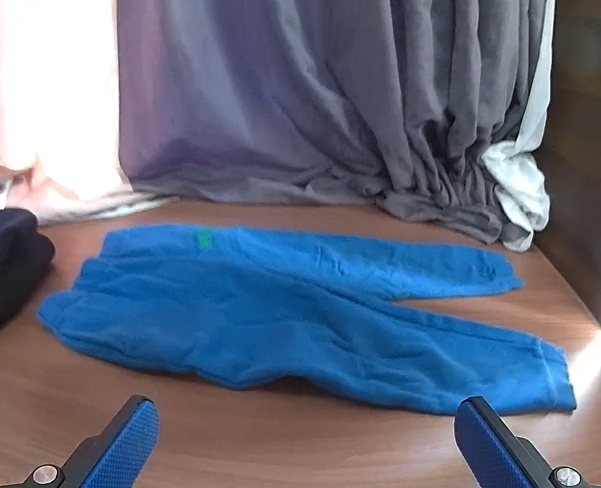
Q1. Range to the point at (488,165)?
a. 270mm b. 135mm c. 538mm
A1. c. 538mm

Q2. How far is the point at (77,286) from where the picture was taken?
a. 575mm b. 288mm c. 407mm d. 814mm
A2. c. 407mm

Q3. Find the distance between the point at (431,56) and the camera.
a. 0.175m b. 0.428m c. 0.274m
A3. b. 0.428m

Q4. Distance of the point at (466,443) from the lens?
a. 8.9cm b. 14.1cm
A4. a. 8.9cm

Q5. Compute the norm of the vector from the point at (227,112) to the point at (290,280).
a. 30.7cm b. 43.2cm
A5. a. 30.7cm

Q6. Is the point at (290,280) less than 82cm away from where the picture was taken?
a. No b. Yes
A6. b. Yes

